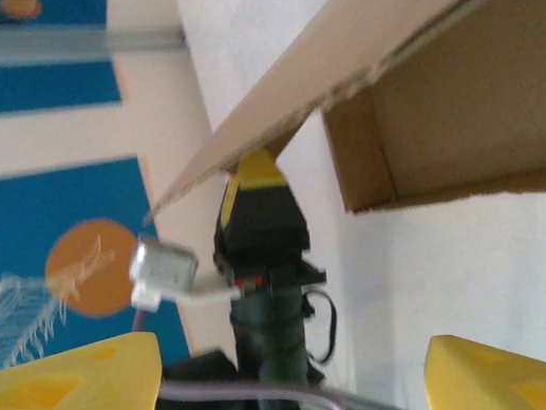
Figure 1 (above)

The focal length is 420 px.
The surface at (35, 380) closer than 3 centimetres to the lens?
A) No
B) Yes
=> A
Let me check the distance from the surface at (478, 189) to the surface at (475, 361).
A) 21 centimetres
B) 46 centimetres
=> A
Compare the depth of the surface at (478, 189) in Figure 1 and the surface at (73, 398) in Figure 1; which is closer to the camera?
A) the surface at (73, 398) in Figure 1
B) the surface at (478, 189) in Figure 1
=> A
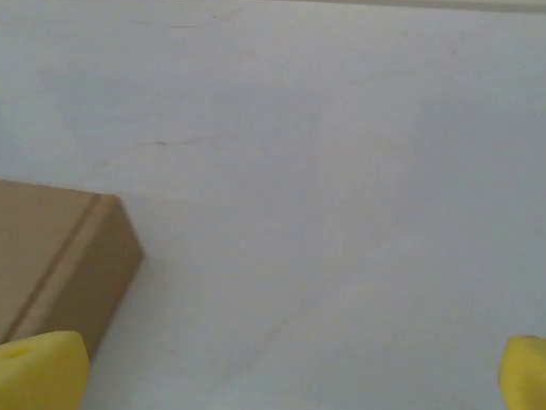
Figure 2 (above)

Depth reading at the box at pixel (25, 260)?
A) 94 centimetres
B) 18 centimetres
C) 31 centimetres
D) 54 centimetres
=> B
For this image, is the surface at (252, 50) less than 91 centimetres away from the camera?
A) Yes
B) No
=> A
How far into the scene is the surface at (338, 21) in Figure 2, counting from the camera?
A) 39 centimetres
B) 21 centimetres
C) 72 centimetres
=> A
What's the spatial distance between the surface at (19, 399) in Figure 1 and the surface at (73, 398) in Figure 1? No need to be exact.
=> 1 centimetre
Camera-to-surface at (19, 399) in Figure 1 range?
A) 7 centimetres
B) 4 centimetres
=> A
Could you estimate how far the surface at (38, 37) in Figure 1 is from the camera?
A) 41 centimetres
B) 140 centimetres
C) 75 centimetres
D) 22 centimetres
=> C
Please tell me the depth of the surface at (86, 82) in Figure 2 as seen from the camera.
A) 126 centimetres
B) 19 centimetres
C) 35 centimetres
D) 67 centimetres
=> C
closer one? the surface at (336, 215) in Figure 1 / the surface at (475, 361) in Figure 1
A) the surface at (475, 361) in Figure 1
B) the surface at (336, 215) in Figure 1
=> A
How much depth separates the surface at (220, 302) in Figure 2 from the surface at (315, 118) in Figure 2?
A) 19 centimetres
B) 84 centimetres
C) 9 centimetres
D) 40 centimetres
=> C
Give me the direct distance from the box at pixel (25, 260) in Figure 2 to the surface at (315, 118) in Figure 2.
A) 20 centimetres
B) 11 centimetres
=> A
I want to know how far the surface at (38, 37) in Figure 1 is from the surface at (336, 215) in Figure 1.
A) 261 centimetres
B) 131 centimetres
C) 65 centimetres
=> C
